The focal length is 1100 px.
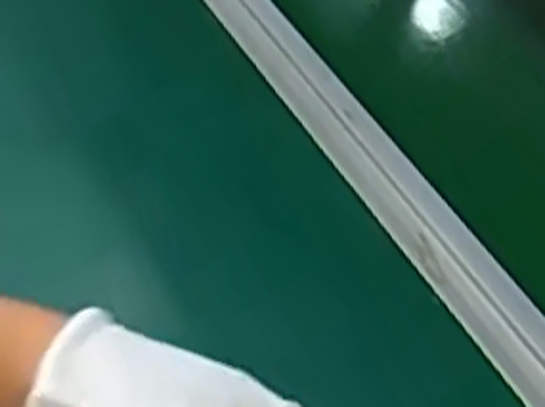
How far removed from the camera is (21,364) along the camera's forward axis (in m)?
0.405

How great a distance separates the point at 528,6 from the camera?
1235 millimetres

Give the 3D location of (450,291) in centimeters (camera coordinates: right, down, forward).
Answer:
(9.3, 4.6, 57.8)

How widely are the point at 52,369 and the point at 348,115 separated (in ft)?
1.064

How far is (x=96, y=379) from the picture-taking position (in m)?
0.378

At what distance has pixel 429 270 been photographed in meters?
0.574

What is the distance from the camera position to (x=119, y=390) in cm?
37.4

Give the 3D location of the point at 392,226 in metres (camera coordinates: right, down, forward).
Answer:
(0.062, 0.012, 0.568)

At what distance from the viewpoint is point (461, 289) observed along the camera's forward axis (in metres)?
0.578

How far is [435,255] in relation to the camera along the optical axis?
575 millimetres

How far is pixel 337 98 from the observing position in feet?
2.183

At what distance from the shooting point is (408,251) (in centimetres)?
57.2

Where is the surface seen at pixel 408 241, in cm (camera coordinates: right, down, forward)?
(7.0, 2.0, 57.1)
